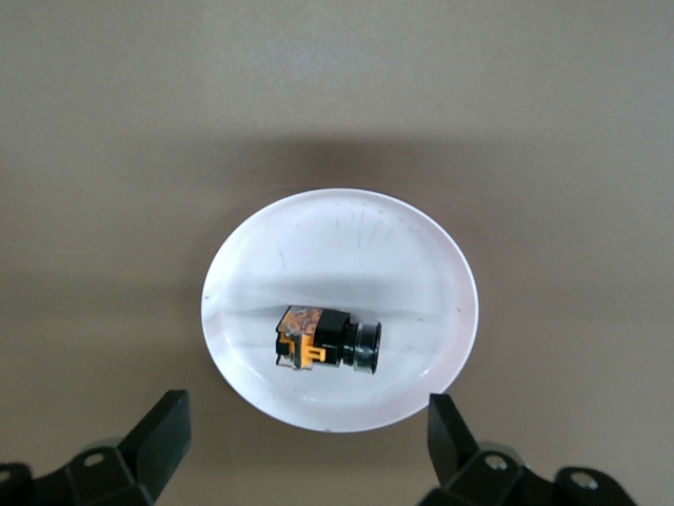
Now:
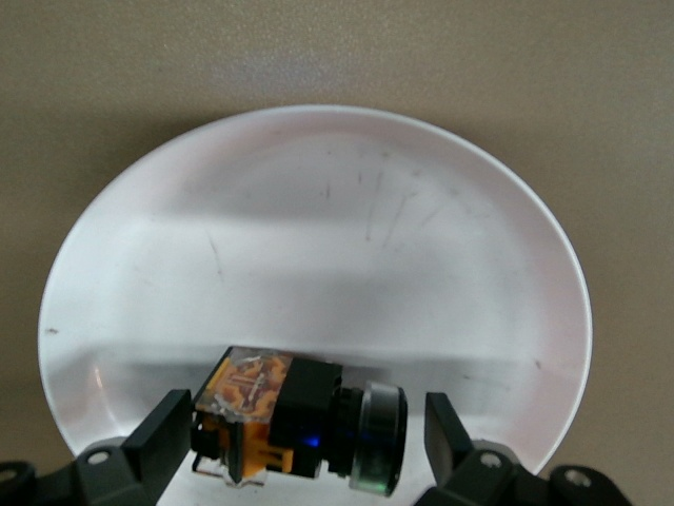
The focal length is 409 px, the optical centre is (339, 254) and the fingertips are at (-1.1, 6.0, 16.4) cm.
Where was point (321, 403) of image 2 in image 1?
[338, 327]
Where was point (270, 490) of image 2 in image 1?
[314, 373]
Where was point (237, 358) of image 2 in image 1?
[294, 311]
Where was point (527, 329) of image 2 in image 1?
[449, 290]
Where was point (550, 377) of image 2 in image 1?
[463, 316]
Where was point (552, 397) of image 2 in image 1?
[465, 327]
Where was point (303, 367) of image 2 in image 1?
[329, 313]
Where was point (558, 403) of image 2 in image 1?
[468, 329]
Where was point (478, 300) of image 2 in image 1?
[421, 275]
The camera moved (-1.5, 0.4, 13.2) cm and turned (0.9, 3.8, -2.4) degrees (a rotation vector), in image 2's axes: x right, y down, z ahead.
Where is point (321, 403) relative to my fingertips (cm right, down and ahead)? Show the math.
Match in image 1: (338, 327)
Lens distortion: small
Without the rotation = (338, 327) rotated by (-0.9, -3.8, 2.4) degrees = (308, 333)
Shift in y = 333 − 403 = -70 px
Pixels from centre = 333 − 254 = 79 px
Depth = (focal length × move down − pixels from centre × move ahead) / shift = (409 × 0.4 − 79 × 13.2) / (-70) = (163.6 − 1042.8) / (-70) = -879.2 / (-70) = 12.6 cm
Right of the camera = (x − centre x) × depth / focal length = (321 − 339) × 12.6 / 409 = -0.6 cm
Down from the camera = (y − centre y) × depth / focal length = (403 − 254) × 12.6 / 409 = 4.6 cm
From the fingertips = (right, down, depth) − fingertips = (-0.6, 4.6, 12.6) − (-1.1, 6.0, 16.4) = (0.5, -1.4, -3.8) cm
Between the fingers? no
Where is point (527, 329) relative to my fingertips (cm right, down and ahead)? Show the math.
Match in image 1: (449, 290)
Lens distortion: small
Without the rotation = (449, 290) rotated by (-0.9, -3.8, 2.4) degrees = (419, 300)
Shift in x = 419 − 527 = -108 px
Pixels from centre = 419 − 339 = 80 px
Depth = (focal length × move right − pixels from centre × move ahead) / shift = (409 × (-1.5) − 80 × 13.2) / (-108) = (-613.5 − 1056) / (-108) = -1669.5 / (-108) = 15.5 cm
Right of the camera = (x − centre x) × depth / focal length = (527 − 339) × 15.5 / 409 = 7.1 cm
Down from the camera = (y − centre y) × depth / focal length = (329 − 254) × 15.5 / 409 = 2.8 cm
From the fingertips = (right, down, depth) − fingertips = (7.1, 2.8, 15.5) − (-1.1, 6.0, 16.4) = (8.2, -3.2, -0.9) cm
Between the fingers? no
